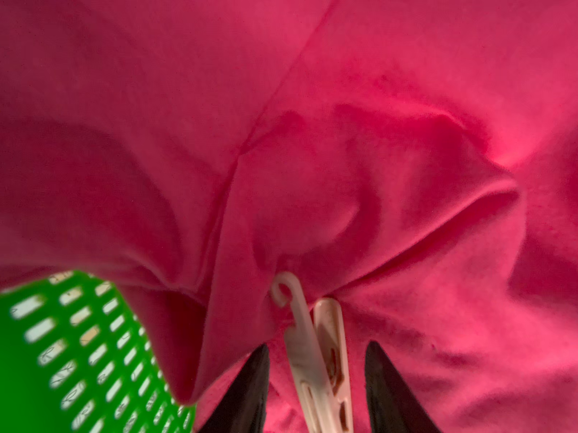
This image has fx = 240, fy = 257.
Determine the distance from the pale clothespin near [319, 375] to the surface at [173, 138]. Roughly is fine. 88 mm.
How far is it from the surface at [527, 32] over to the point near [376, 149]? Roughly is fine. 49 mm.
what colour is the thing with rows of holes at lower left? It's bright green.
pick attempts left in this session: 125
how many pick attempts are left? 125 pick attempts
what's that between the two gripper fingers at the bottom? It's a pale clothespin.
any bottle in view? No, no bottle
